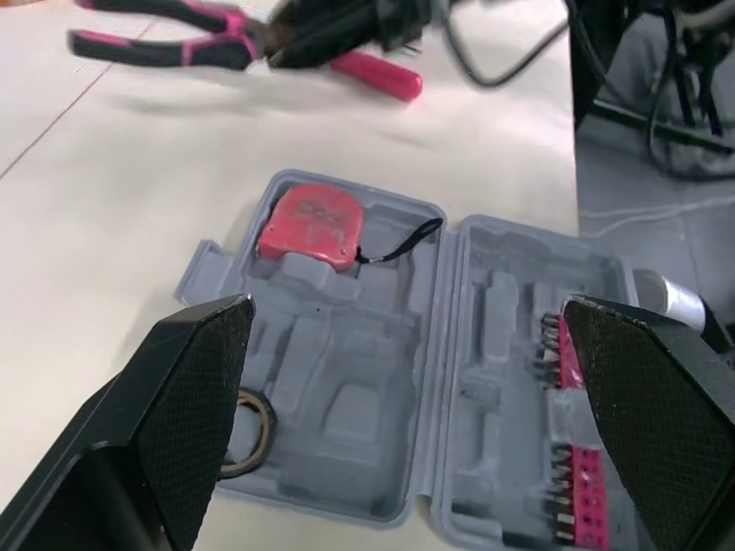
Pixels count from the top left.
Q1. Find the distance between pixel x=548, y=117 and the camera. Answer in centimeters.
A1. ~42.3 cm

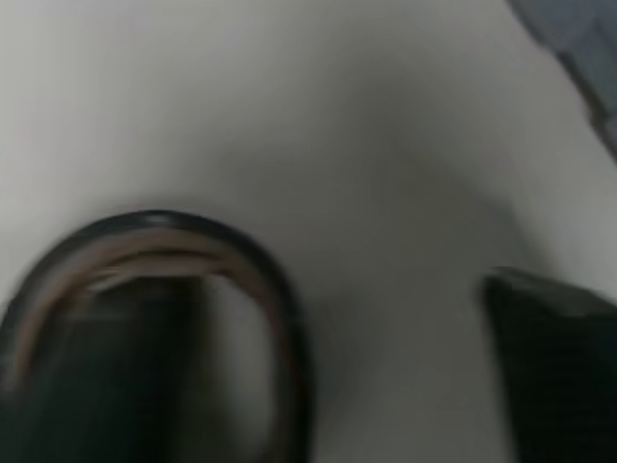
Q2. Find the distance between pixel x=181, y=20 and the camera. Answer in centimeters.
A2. ~11.2 cm

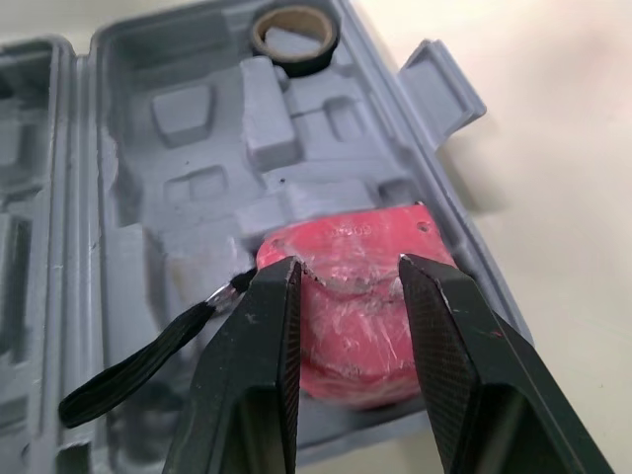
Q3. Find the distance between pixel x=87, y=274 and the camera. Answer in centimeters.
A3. ~12.5 cm

